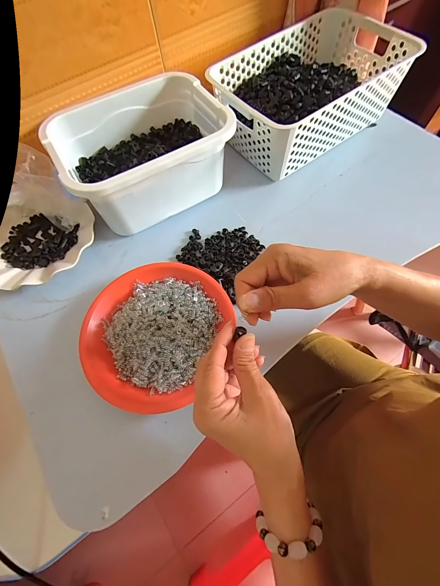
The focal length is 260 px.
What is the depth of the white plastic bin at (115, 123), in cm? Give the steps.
Opposite edges: (65, 188), (230, 109)
Physical size: about 29.8 cm
Size in the image = sqrt((230 - 65)^2 + (188 - 109)^2) = 183 px
Distance from the camera = focal length * physical size / size in the image = 260 * 29.8 / 183 = 42.3 cm
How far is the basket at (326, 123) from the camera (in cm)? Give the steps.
Opposite edges: (228, 143), (426, 44)
Physical size: about 40.3 cm
Size in the image = sqrt((426 - 228)^2 + (143 - 44)^2) = 221 px
Distance from the camera = focal length * physical size / size in the image = 260 * 40.3 / 221 = 47.4 cm
